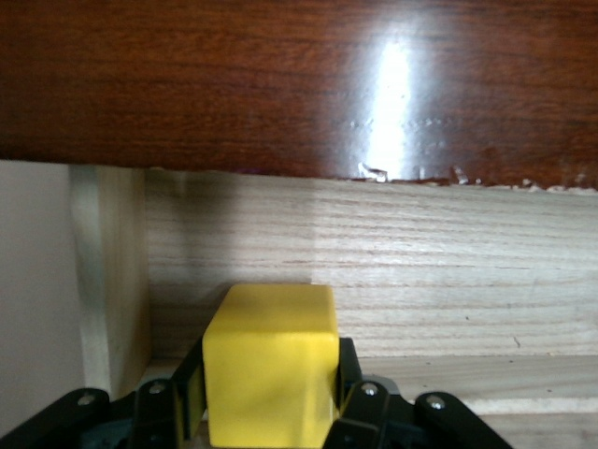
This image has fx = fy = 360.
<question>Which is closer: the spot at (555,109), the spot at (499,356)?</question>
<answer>The spot at (555,109).</answer>
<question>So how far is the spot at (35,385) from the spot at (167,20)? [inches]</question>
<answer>Roughly 8.1 inches.</answer>
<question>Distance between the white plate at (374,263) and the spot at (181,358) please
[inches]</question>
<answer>Not visible.</answer>
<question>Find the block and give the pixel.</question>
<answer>(271,360)</answer>
